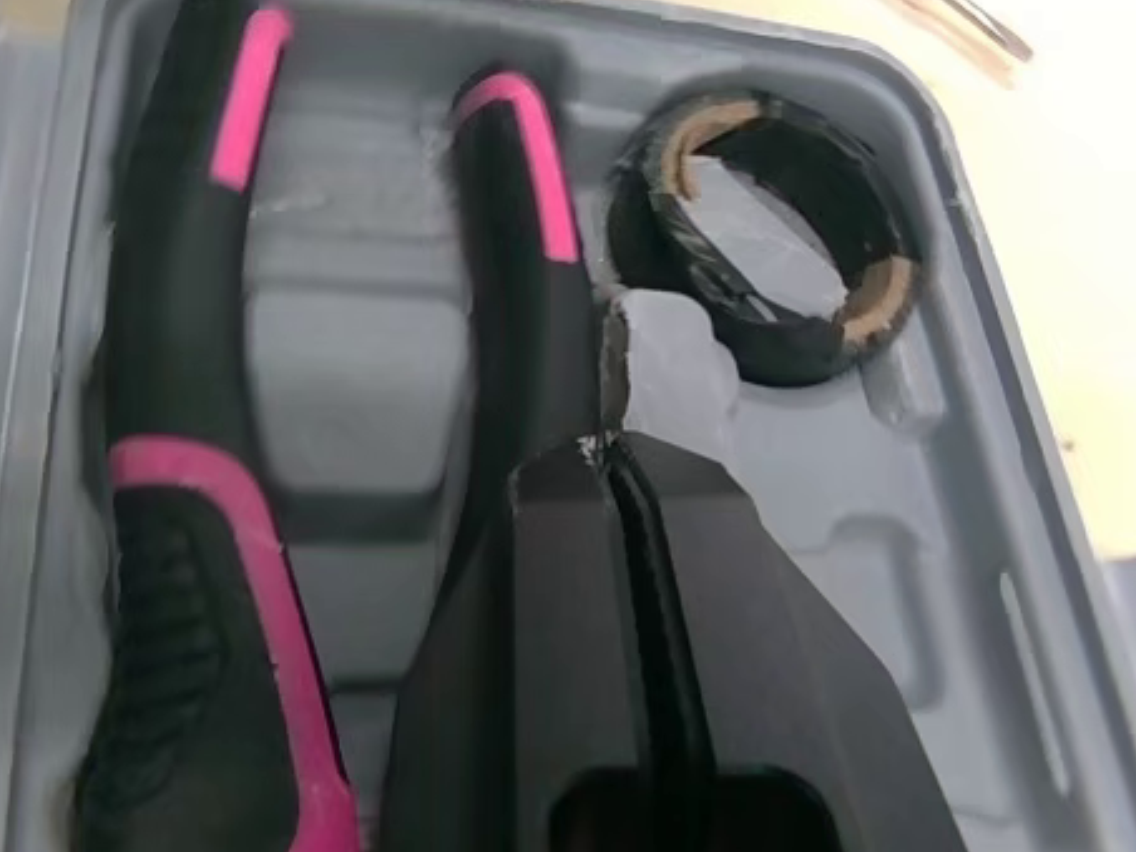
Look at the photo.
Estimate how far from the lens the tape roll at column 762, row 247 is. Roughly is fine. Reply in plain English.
Estimated at 138 mm.

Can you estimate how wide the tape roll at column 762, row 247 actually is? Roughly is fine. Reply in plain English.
Somewhere near 45 mm.

